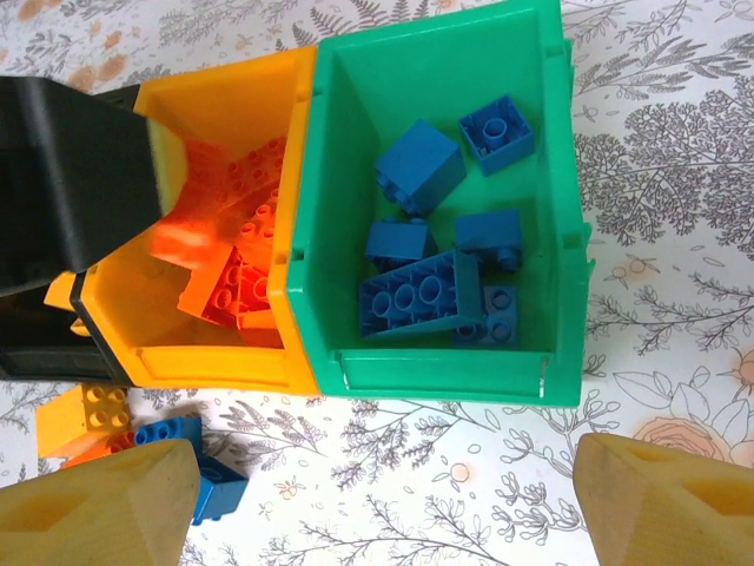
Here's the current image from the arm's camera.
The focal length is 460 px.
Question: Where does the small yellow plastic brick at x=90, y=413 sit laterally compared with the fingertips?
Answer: left: 178mm

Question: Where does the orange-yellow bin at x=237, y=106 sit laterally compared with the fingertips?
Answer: left: 87mm

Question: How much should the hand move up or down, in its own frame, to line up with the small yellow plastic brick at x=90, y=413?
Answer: down: 119mm

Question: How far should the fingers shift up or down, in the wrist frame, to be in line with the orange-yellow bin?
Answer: up: 51mm

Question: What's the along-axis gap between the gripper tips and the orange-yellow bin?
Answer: around 232mm

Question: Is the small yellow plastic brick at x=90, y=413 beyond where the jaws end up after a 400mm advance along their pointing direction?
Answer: no

